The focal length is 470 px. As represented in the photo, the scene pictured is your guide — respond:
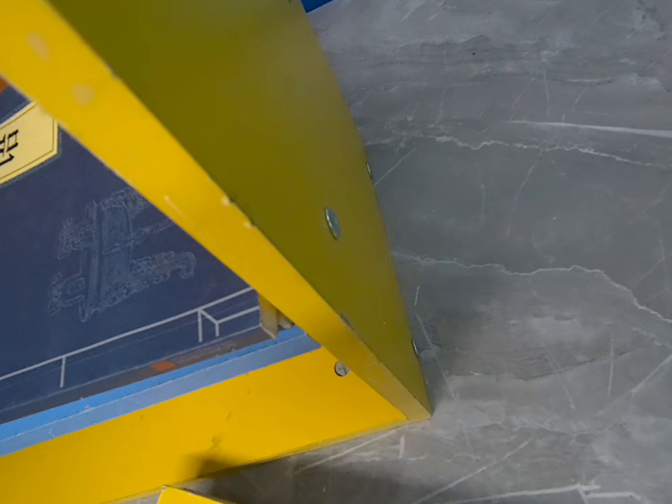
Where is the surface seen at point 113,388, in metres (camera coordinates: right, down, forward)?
(-0.066, 0.038, 0.137)

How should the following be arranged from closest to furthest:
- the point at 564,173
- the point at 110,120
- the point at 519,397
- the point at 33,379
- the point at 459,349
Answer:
the point at 110,120
the point at 33,379
the point at 519,397
the point at 459,349
the point at 564,173

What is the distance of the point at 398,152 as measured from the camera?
0.337 m

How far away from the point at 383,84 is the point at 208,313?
0.291m

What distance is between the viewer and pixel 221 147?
86mm

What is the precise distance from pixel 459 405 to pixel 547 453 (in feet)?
0.152

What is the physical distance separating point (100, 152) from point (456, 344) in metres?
0.228

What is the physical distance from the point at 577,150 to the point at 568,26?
0.322 ft

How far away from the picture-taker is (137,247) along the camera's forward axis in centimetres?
14.4

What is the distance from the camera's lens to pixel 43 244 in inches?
6.39

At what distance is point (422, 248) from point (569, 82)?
0.463ft

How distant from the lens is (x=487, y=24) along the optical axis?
1.178 ft

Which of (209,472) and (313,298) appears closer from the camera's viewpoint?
(313,298)

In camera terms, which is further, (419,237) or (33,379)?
(419,237)

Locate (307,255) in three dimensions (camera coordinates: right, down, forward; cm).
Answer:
(-0.7, 0.1, 11.8)

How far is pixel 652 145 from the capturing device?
27.2 centimetres

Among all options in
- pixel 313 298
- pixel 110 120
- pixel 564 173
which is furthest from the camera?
pixel 564 173

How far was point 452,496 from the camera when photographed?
0.230 m

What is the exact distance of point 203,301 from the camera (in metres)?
0.128

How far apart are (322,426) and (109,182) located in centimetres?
16.5

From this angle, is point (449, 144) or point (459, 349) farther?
point (449, 144)

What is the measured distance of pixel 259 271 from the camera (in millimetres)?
103

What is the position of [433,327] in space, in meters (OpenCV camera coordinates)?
(0.057, 0.042, 0.272)
